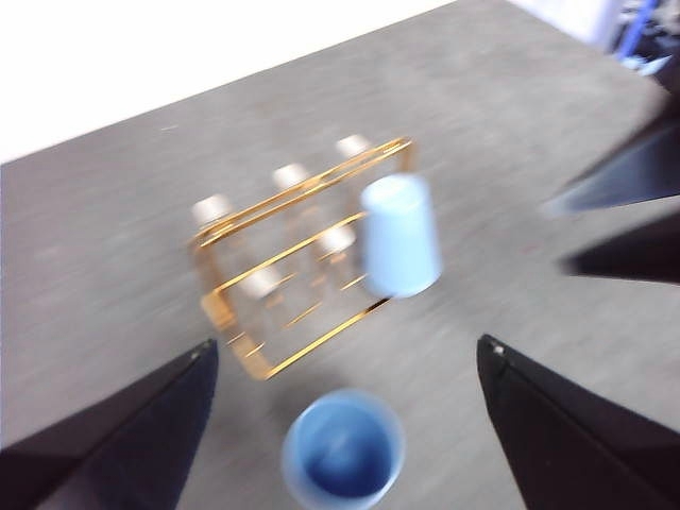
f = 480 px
Query: What distance is the spot at (14, 269) from the camera at in cm? Answer in JSON.
Result: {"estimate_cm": 58.4}
Query: camera to the spot at (497, 410) distance pls
Answer in cm. Answer in JSON.
Result: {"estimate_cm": 11.8}
Query: What's the camera depth reading for the spot at (61, 352) in cm? Answer in JSON.
Result: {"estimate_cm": 52.0}
Query: How much distance separates the camera from the spot at (553, 378) in cm? Answer in JSON.
Result: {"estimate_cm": 10.3}
Query: Estimate how far from the lens the spot at (101, 164) is. Answer in cm. Answer in JSON.
Result: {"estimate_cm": 69.5}
